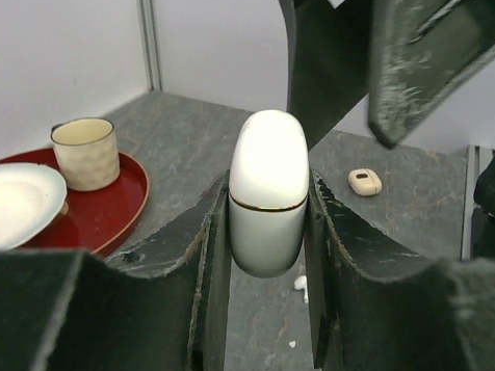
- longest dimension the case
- ~2.0in.
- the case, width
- ~0.9in.
